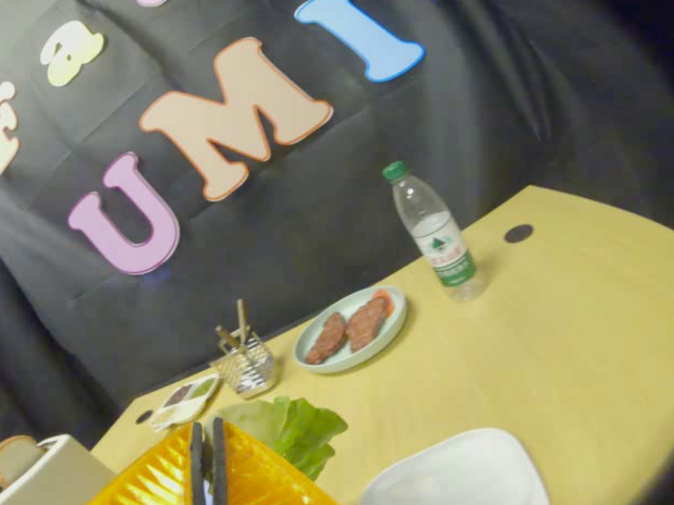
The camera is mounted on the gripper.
Query: Given 300 mm, is the little sauce dish near column 183, row 401 nearer the camera than that? (yes/no)
Result: No.
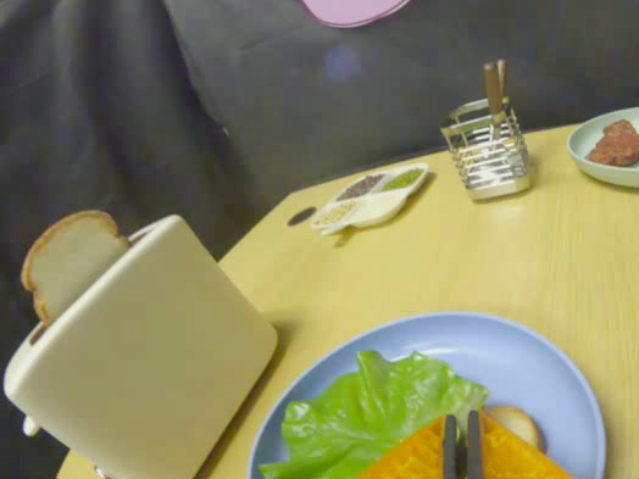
Query: Given 130 mm, is the cream toaster near column 148, row 362 nearer the camera than that? (yes/no)
Result: No.
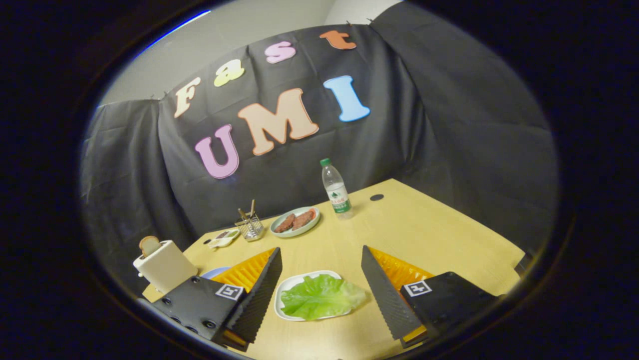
Query: Given 2000 mm, is the surface at column 249, row 74 nearer the camera than that? (yes/no)
Result: Yes.
